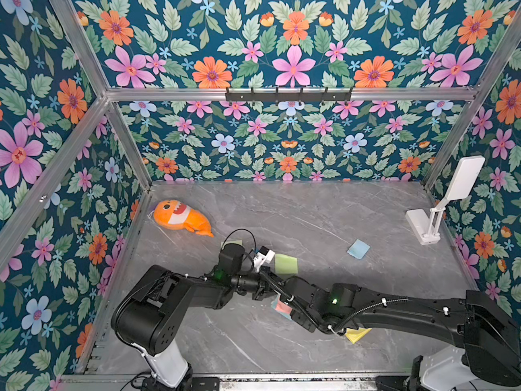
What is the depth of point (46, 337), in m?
0.737
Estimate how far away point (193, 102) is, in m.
0.986
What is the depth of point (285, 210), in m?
1.138
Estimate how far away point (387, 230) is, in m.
1.080
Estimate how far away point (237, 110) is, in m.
1.018
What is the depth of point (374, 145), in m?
1.129
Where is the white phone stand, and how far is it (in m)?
(430, 233), 1.028 m
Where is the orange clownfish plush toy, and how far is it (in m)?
(174, 214), 1.017 m
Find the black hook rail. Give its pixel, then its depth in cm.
(252, 96), 94.0 cm
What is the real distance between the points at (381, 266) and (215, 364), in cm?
59.5
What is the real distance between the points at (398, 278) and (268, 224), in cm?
48.1
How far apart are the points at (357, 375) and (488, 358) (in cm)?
43.9
